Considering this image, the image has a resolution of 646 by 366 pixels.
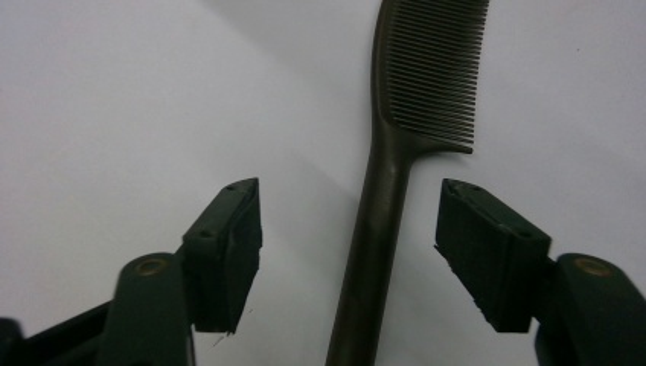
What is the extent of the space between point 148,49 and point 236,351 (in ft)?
0.499

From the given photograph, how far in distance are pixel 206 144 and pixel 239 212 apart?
0.089 m

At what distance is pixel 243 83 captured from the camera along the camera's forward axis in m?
0.163

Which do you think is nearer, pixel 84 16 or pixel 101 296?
pixel 101 296

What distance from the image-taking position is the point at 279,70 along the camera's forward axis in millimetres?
163

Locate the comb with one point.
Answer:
(396, 153)

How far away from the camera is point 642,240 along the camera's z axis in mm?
145

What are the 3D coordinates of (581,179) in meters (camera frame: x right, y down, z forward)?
(0.118, -0.002, 0.150)

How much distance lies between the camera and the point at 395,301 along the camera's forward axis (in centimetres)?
14.5

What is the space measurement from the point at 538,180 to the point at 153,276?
15.8 cm

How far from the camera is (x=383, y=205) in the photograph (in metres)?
0.137

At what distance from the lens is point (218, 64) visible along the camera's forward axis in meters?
0.164

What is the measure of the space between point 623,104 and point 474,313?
12.0 centimetres

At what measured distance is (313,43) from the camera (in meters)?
0.164

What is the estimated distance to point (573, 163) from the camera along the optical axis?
15.1 centimetres

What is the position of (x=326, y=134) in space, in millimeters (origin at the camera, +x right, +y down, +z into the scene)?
(2, -22, 157)
